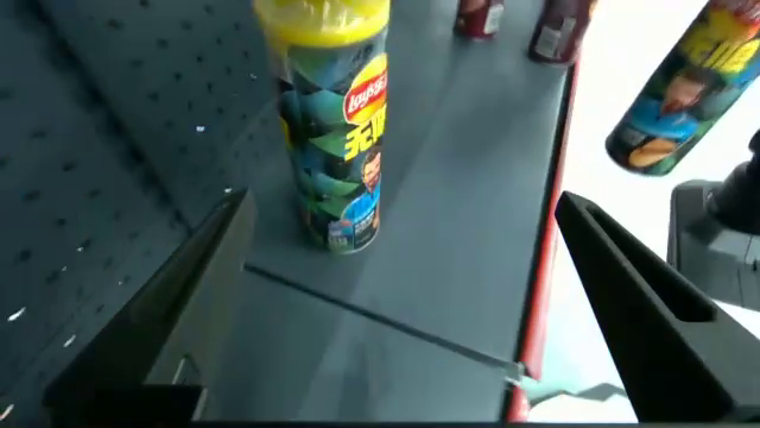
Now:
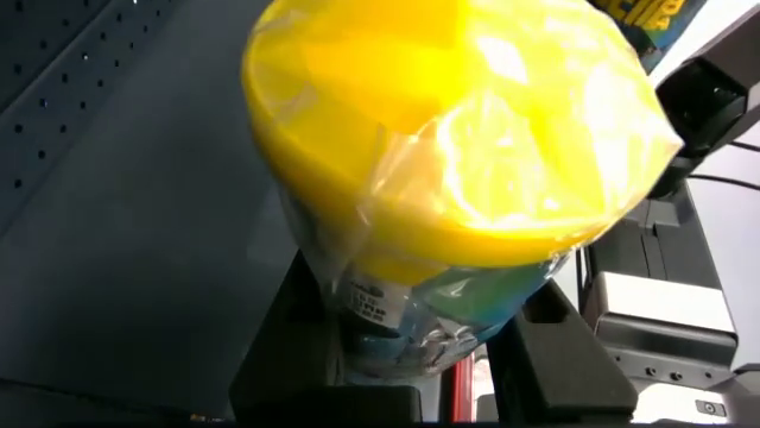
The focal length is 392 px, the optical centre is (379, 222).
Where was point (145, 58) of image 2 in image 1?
hidden
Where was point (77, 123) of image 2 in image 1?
hidden
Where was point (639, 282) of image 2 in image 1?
[734, 312]
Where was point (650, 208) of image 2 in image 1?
[756, 247]
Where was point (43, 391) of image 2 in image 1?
[270, 274]
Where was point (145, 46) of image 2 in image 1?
hidden
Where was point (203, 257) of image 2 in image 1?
hidden
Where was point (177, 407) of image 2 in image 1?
[343, 298]
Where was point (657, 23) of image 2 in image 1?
[731, 69]
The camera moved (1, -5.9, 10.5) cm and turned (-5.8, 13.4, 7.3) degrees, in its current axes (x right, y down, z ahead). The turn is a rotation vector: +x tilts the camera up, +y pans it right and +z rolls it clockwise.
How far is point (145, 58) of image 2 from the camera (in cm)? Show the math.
Match in image 1: hidden, so can't triangulate
Depth ≈ 34.4 cm
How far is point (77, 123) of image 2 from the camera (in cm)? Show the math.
Match in image 1: hidden, so can't triangulate
Depth ≈ 29.5 cm
